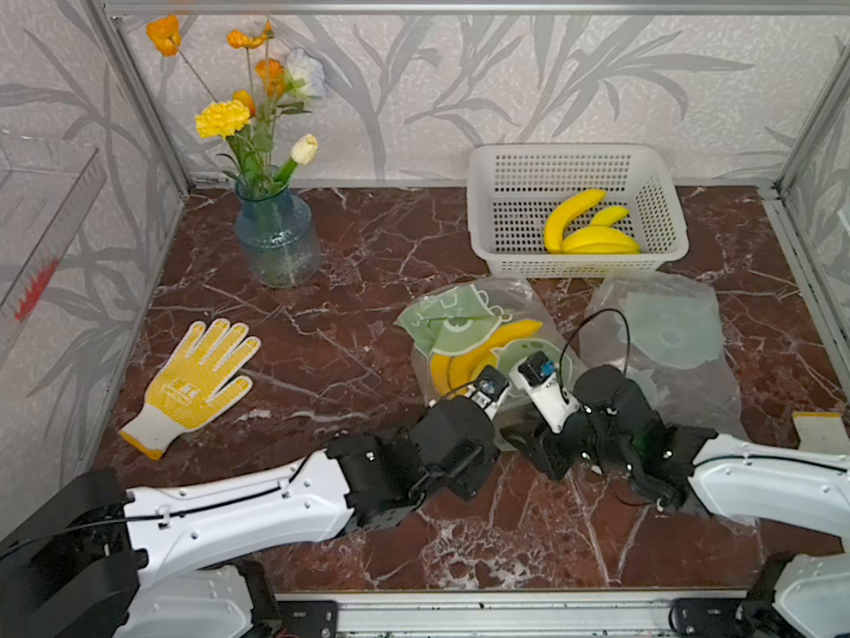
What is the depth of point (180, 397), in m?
0.94
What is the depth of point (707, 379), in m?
0.97
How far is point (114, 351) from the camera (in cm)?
104.7
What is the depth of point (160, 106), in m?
1.11
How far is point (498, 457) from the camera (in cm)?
71.8
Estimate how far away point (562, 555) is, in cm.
81.2
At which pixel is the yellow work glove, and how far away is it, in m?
(199, 381), 0.959 m
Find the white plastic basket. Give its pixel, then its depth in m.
(516, 187), 1.200 m
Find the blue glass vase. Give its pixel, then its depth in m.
(279, 239), 1.003 m
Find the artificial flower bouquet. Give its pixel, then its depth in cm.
(260, 159), 97.4 cm
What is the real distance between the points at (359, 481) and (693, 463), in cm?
32.2
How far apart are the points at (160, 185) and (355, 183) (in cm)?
36.8
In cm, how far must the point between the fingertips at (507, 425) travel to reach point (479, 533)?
14.2
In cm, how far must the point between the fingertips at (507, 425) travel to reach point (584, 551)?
18.3
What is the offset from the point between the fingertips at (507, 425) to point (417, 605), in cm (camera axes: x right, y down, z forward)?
-11.7, 20.5, -6.7
